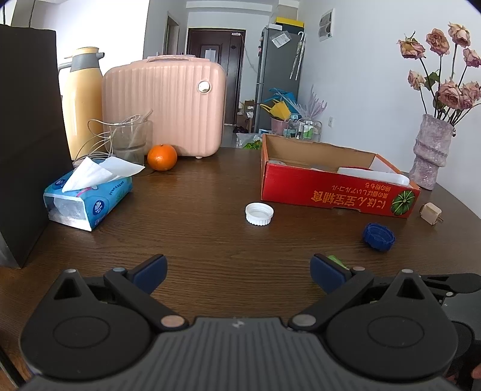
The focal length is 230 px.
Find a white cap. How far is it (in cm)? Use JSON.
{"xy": [259, 213], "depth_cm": 32.3}
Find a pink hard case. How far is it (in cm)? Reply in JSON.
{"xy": [188, 115], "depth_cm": 46.5}
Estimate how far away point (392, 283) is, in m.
0.072
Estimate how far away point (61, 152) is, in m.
0.305
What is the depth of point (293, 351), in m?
0.046
